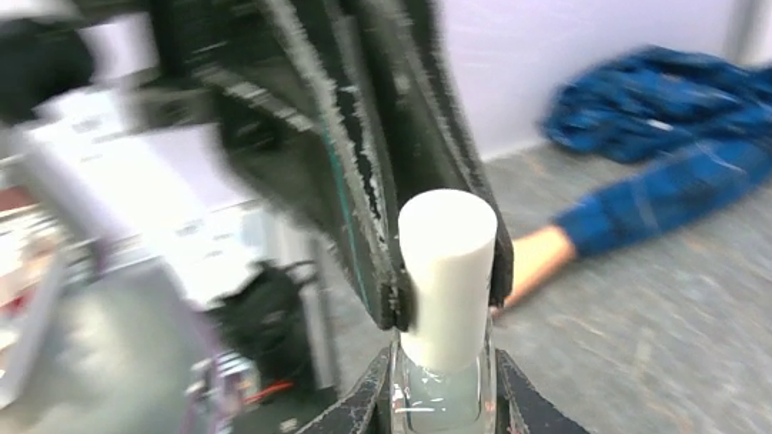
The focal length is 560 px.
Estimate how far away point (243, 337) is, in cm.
51.0
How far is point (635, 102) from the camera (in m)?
0.740
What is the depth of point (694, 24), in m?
0.832
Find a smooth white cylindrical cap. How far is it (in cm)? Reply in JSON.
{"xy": [448, 227], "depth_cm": 8.7}
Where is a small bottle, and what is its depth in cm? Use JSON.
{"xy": [443, 361], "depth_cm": 10.2}
